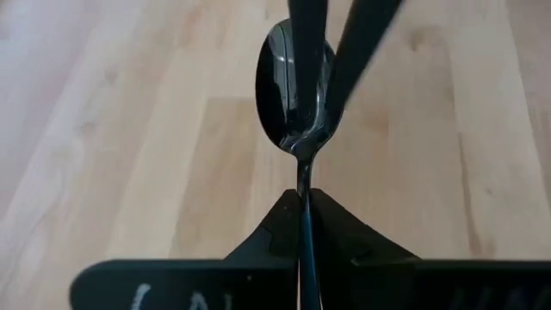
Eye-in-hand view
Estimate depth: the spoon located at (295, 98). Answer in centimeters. It's 8.9 cm away.
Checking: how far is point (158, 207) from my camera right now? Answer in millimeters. Somewhere near 196 mm.
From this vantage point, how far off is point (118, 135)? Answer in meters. About 0.224 m.
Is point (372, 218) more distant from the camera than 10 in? No
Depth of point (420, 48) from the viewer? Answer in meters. It's about 0.219 m away.
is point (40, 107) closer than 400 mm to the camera Yes
